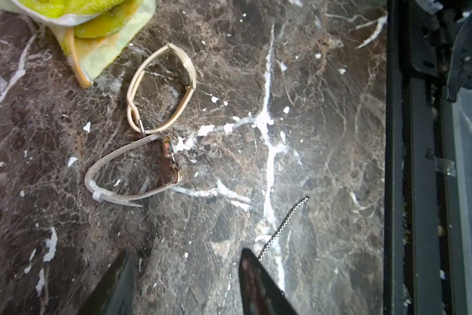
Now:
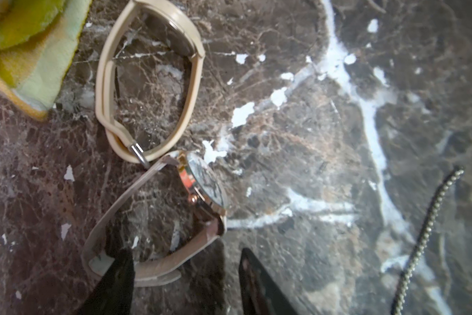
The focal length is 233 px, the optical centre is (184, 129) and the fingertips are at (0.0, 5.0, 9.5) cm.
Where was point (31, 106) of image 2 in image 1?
[85, 76]
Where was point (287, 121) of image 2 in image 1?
[229, 142]
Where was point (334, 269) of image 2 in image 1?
[230, 232]
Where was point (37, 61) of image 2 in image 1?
[91, 52]
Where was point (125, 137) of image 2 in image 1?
[138, 115]
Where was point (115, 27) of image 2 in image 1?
[153, 55]
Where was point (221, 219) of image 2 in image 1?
[175, 185]
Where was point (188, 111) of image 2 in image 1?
[175, 116]
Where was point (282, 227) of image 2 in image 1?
[209, 200]
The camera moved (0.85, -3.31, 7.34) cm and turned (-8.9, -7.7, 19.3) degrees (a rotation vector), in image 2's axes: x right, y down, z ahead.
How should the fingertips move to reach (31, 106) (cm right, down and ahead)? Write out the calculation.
Match in image 1: (85, 76)
Lens distortion: small
Without the rotation = (85, 76) rotated by (8.9, 7.7, -19.3) degrees = (99, 72)
Disparity in x = 99 - 31 = 68 px
Pixels from centre = 99 - 184 = -85 px
Depth = (focal length * move right - pixels from centre * move ahead) / disparity = (233 * 0.85 - (-85) * 7.34) / 68 = (198.05 - (-623.9)) / 68 = 821.95 / 68 = 12.1 cm
Right of the camera = (x - centre x) * depth / focal length = (31 - 184) * 12.1 / 233 = -7.9 cm
Down from the camera = (y - centre y) * depth / focal length = (106 - 129) * 12.1 / 233 = -1.2 cm
From the fingertips = (right, down, depth) - fingertips = (-7.9, -1.2, 12.1) - (0.0, 5.0, 9.5) = (-7.9, -6.2, 2.6) cm
Would closing now pinch that exact spot? no
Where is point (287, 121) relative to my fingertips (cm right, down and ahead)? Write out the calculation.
Match in image 1: (229, 142)
Lens distortion: small
Without the rotation = (229, 142) rotated by (8.9, 7.7, -19.3) degrees = (258, 84)
Disparity in y = 84 - 121 = -37 px
Pixels from centre = 84 - 129 = -45 px
Depth = (focal length * move down - pixels from centre * move ahead) / disparity = (233 * (-3.31) - (-45) * 7.34) / (-37) = (-771.23 - (-330.3)) / (-37) = -440.93 / (-37) = 11.9 cm
Right of the camera = (x - centre x) * depth / focal length = (287 - 184) * 11.9 / 233 = 5.3 cm
Down from the camera = (y - centre y) * depth / focal length = (121 - 129) * 11.9 / 233 = -0.4 cm
From the fingertips = (right, down, depth) - fingertips = (5.3, -0.4, 11.9) - (0.0, 5.0, 9.5) = (5.3, -5.4, 2.4) cm
Would closing now pinch that exact spot? no
